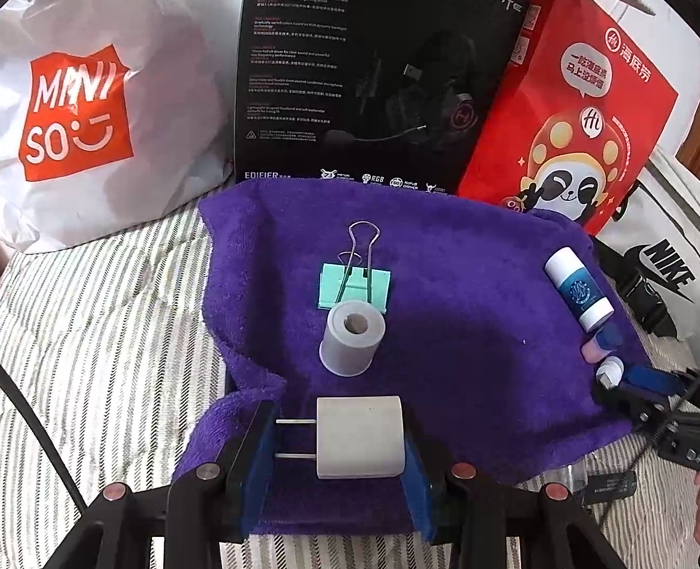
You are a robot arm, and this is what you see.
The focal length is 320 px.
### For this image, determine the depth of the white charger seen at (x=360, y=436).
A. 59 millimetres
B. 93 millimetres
B

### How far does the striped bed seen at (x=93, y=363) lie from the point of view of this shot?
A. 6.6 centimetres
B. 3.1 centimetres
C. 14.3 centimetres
C

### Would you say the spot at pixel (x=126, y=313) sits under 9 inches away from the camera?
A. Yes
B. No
A

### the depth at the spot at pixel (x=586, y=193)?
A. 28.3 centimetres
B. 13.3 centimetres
A

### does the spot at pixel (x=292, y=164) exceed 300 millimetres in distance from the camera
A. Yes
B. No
B

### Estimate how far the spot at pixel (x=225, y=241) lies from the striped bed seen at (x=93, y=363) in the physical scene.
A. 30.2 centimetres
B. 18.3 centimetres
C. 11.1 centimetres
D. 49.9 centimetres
C

